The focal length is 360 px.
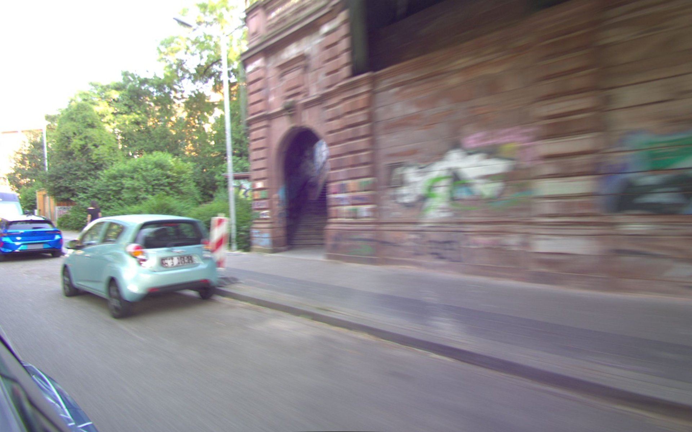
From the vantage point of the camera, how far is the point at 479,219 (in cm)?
678

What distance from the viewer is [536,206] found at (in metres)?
6.12

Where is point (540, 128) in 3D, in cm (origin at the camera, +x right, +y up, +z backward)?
(329, 138, -594)

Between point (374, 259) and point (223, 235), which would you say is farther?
point (374, 259)

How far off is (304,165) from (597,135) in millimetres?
11895

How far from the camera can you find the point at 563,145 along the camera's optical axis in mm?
5635

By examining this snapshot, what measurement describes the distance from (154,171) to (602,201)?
65.4 feet

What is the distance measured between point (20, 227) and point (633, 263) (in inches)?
627

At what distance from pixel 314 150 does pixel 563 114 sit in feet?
44.6

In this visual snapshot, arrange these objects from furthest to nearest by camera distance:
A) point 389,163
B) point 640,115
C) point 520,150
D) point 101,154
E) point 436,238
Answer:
point 101,154
point 389,163
point 436,238
point 520,150
point 640,115

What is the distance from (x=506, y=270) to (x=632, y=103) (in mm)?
3095

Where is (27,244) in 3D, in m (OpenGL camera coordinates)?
(-10.11, -0.94, -11.62)

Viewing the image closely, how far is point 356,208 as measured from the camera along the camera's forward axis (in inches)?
339

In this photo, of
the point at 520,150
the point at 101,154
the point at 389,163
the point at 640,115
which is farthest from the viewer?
the point at 101,154

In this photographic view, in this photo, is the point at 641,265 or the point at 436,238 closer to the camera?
the point at 641,265

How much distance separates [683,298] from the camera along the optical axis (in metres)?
4.82

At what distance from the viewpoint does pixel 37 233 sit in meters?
11.9

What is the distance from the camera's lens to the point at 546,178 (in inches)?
231

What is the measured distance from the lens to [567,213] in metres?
5.66

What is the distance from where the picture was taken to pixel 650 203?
16.9ft

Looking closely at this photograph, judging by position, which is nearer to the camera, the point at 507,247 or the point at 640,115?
the point at 640,115

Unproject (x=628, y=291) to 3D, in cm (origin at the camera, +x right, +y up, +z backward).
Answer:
(419, -109, -523)

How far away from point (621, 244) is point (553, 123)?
6.66ft
